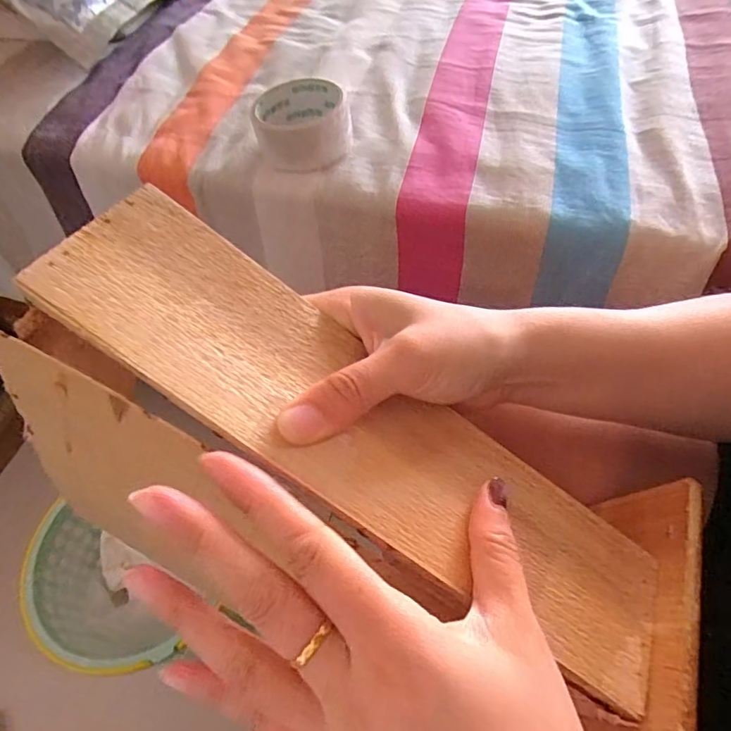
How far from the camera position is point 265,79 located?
55.4cm

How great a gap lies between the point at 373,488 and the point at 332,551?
0.139 feet

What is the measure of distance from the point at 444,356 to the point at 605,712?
0.535 feet

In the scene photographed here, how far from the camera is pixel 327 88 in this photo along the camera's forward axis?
1.517 ft

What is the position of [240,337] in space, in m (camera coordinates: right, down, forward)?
(-0.051, -0.011, 0.208)

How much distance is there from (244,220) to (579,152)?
1.028 feet

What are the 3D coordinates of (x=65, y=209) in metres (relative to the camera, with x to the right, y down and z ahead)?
(-0.335, -0.174, 0.565)

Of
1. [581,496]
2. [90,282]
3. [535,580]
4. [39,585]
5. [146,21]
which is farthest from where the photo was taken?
[146,21]

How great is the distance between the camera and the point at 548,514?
235 millimetres

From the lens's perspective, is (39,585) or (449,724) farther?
(39,585)

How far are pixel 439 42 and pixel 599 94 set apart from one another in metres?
0.20

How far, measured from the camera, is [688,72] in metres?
0.50

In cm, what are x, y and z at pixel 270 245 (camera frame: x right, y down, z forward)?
(-9.3, -11.8, 49.9)

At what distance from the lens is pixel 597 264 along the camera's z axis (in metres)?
0.41

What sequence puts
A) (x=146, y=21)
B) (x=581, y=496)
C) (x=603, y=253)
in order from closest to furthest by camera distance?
(x=581, y=496), (x=603, y=253), (x=146, y=21)

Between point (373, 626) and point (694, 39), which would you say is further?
point (694, 39)

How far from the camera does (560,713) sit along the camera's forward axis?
161mm

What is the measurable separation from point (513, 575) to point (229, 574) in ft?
0.34

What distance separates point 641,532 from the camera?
0.27 metres

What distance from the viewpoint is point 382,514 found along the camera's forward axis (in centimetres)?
20.2

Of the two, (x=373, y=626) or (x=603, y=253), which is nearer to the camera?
(x=373, y=626)

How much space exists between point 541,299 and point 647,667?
289 mm

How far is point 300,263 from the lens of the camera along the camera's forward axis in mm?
506
